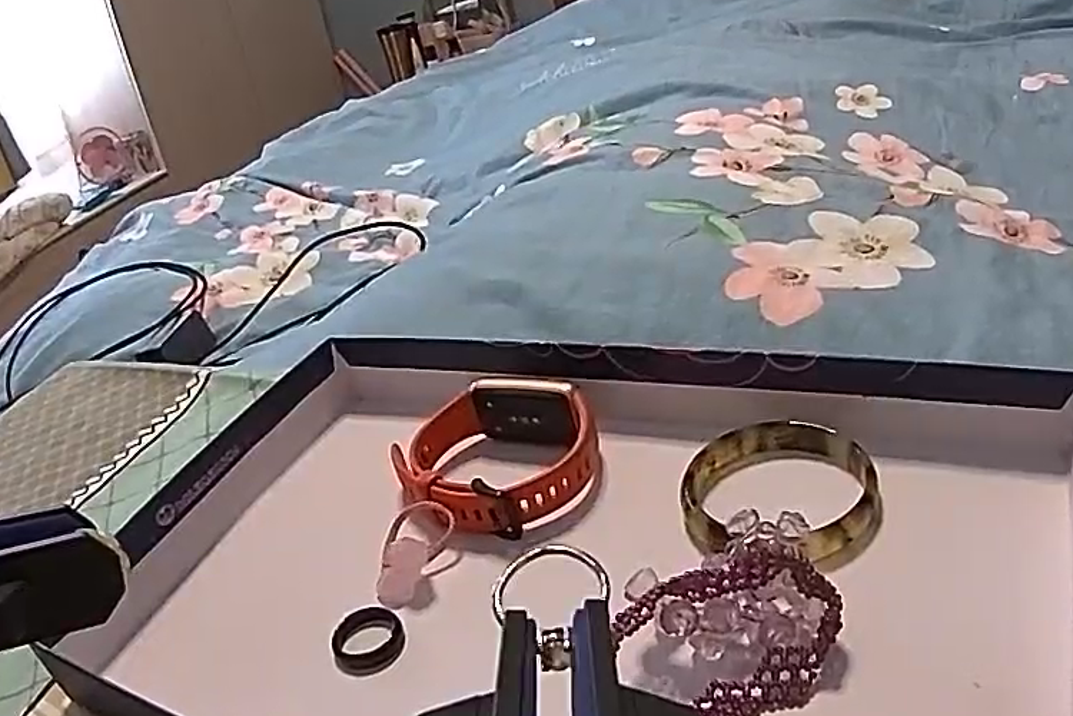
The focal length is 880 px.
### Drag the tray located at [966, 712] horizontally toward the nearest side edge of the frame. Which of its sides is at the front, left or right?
right

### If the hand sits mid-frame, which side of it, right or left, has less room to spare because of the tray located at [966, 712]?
right

